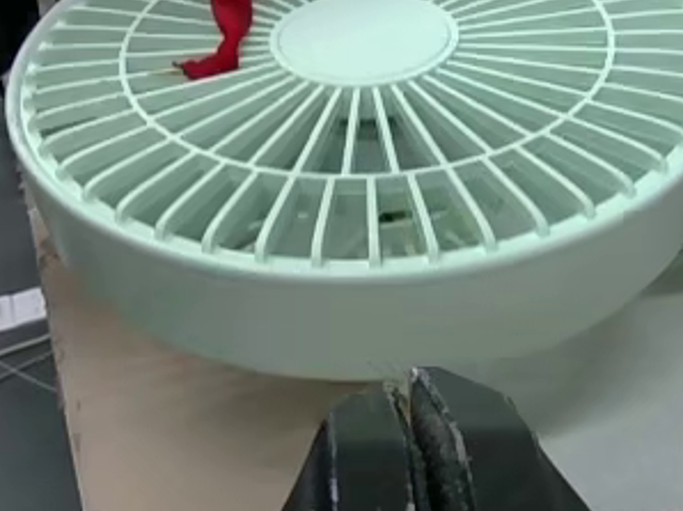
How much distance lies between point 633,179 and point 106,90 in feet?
0.334

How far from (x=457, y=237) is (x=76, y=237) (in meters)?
0.067

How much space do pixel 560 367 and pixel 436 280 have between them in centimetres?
8.6

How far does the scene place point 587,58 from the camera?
0.182m

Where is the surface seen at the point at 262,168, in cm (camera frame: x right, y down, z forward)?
(-1.4, -1.5, 15.7)

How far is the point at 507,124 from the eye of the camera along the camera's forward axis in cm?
16.4

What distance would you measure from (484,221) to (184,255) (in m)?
0.049

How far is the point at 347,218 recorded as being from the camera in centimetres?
14.9

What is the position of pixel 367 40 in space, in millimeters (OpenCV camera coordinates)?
(5, -45, 191)

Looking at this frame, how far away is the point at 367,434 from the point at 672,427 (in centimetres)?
14.3

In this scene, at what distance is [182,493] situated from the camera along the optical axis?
188mm

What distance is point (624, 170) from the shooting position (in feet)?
0.505

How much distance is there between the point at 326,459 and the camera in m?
0.073

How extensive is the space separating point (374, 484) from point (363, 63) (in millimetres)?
129

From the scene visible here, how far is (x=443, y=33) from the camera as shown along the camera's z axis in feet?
0.630

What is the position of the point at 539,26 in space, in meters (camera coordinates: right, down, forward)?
(0.042, -0.048, 0.193)

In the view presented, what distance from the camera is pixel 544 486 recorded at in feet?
0.228

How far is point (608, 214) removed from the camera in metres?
0.146
